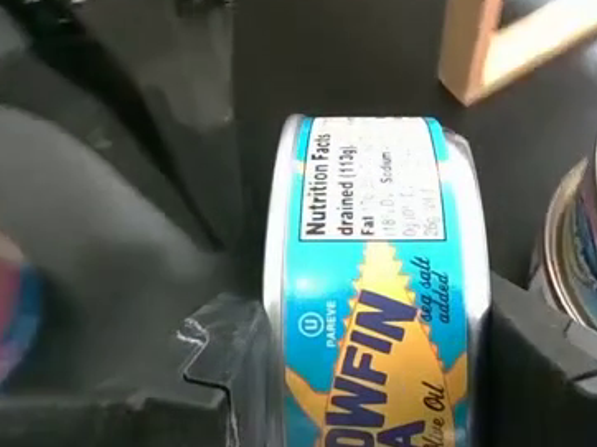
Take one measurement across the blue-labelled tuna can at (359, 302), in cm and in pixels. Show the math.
Actual span ≈ 3.4 cm
Edge pixels: (264, 302), (488, 302)
Apparent span = 488 - 264 = 224 px
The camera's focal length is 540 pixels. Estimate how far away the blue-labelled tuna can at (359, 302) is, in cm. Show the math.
Depth = focal length · actual span / apparent span = 540 · 3.4 / 224 = 8.2 cm
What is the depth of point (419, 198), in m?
0.08
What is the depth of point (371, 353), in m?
0.07
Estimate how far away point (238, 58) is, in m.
0.28
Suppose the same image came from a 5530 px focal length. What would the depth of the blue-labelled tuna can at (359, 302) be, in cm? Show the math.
Depth = focal length · actual span / apparent span = 5530 · 3.4 / 224 = 83.9 cm
